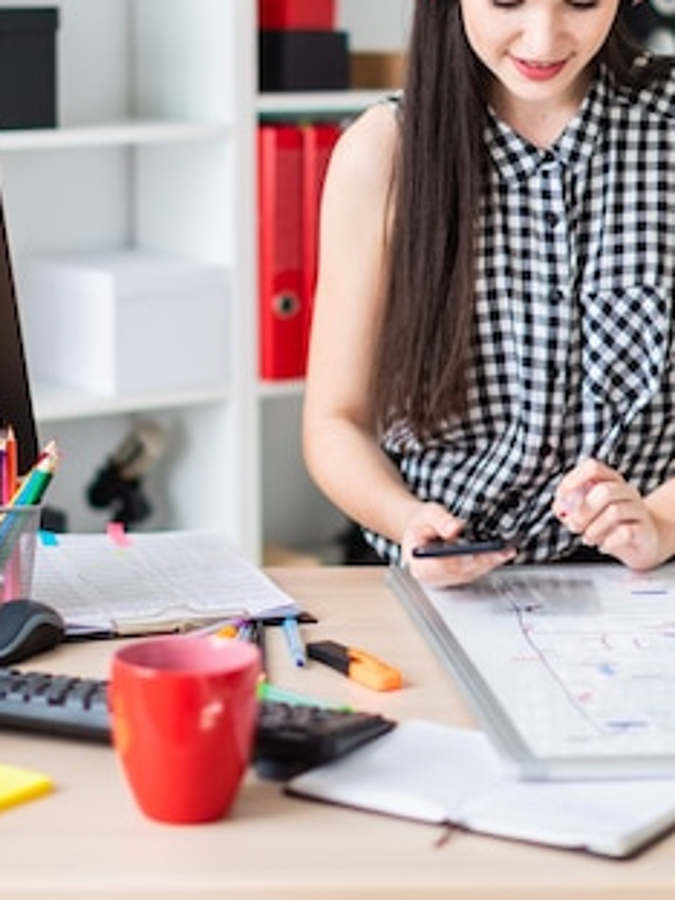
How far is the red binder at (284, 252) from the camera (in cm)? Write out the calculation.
Opposite edges: (279, 123), (282, 381)
Real size ≈ 36.9 cm
Apparent size = sqrt((282 - 279)^2 + (381 - 123)^2) = 258 px
Focal length ≈ 2340 px
Distance from the camera = focal length * real size / apparent size = 2340 * 36.9 / 258 = 334.7 cm
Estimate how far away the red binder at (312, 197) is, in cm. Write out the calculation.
Opposite edges: (307, 122), (307, 336)
Real size ≈ 30.6 cm
Apparent size = 336 - 122 = 214 px
Distance from the camera = focal length * real size / apparent size = 2340 * 30.6 / 214 = 334.6 cm
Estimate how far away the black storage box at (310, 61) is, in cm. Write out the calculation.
Opposite edges: (258, 61), (350, 61)
Real size ≈ 13.3 cm
Apparent size = 350 - 258 = 92 px
Distance from the camera = focal length * real size / apparent size = 2340 * 13.3 / 92 = 338.3 cm
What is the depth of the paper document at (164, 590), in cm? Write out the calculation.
Opposite edges: (32, 597), (284, 590)
Real size ≈ 20.0 cm
Apparent size = sqrt((284 - 32)^2 + (597 - 590)^2) = 252 px
Distance from the camera = focal length * real size / apparent size = 2340 * 20.0 / 252 = 185.7 cm
